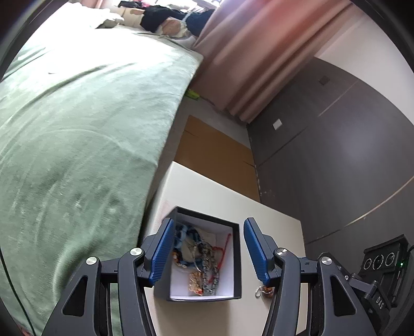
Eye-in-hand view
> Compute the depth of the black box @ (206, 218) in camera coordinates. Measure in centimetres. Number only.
21.0
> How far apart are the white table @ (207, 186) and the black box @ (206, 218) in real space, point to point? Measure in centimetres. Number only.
10.9
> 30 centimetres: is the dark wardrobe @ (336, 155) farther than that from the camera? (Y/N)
Y.
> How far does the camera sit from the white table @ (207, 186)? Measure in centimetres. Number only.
31.2
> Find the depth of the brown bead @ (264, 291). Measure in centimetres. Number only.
24.3
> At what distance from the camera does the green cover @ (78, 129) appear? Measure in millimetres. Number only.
206
